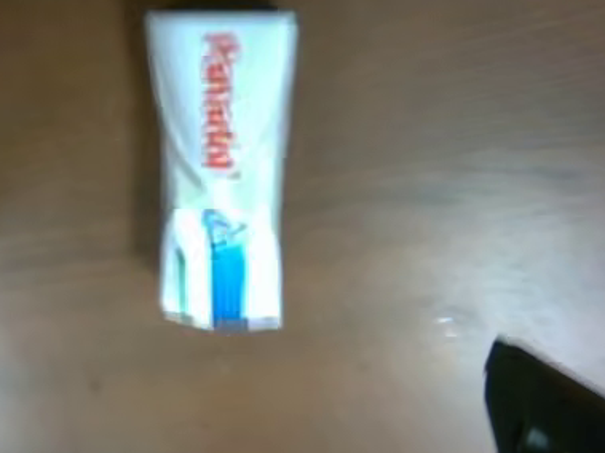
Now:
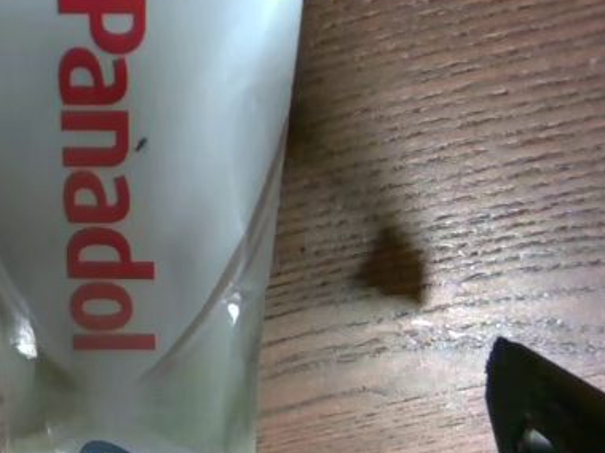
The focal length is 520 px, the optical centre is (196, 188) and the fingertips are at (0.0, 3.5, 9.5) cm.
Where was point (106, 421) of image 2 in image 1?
[213, 200]
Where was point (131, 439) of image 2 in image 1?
[222, 208]
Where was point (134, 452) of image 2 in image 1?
[223, 214]
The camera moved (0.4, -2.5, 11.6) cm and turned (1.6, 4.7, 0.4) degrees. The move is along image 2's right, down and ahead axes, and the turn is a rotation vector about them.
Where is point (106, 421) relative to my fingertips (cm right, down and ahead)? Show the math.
Same point in image 1: (213, 200)
Lens distortion: small
Corrected for the turn = (213, 200) rotated by (-1.6, -4.7, -0.4) degrees = (170, 215)
Disparity in y = 215 - 421 = -206 px
Pixels from centre = 215 - 188 = 27 px
Depth = (focal length · move down - pixels from centre · move ahead) / disparity = (520 · (-2.5) - 27 · 11.6) / (-206) = (-1300 - 313.2) / (-206) = -1613.2 / (-206) = 7.8 cm
Right of the camera = (x - centre x) · depth / focal length = (106 - 196) · 7.8 / 520 = -1.4 cm
Down from the camera = (y - centre y) · depth / focal length = (421 - 188) · 7.8 / 520 = 3.5 cm
Offset = (right, down, depth) - fingertips = (-1.4, 3.5, 7.8) - (0.0, 3.5, 9.5) = (-1.4, 0.0, -1.7) cm
Between the fingers? yes
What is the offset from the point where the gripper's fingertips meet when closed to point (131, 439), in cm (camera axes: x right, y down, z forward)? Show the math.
Same point in image 1: (222, 208)
Lens distortion: small
Corrected for the turn = (222, 208) rotated by (-1.6, -4.7, -0.4) degrees = (180, 223)
Disparity in y = 223 - 439 = -216 px
Pixels from centre = 223 - 188 = 35 px
Depth = (focal length · move down - pixels from centre · move ahead) / disparity = (520 · (-2.5) - 35 · 11.6) / (-216) = (-1300 - 406) / (-216) = -1706 / (-216) = 7.9 cm
Right of the camera = (x - centre x) · depth / focal length = (131 - 196) · 7.9 / 520 = -1.0 cm
Down from the camera = (y - centre y) · depth / focal length = (439 - 188) · 7.9 / 520 = 3.8 cm
Offset = (right, down, depth) - fingertips = (-1.0, 3.8, 7.9) - (0.0, 3.5, 9.5) = (-1.0, 0.3, -1.6) cm
Between the fingers? yes
